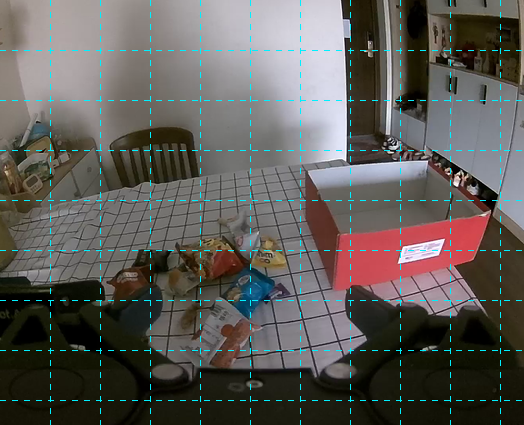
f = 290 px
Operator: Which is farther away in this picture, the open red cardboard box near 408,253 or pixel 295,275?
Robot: pixel 295,275
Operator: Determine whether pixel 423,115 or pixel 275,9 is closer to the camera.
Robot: pixel 275,9
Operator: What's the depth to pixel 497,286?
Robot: 1.21 m
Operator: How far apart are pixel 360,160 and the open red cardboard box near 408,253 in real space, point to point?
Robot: 2.45 m
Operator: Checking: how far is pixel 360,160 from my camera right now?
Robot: 2.67 m
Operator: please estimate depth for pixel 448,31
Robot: 1.85 m
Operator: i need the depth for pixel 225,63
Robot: 1.21 m
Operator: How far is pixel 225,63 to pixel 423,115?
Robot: 2.06 m
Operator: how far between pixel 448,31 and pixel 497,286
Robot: 2.14 m
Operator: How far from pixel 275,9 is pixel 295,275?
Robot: 1.20 m
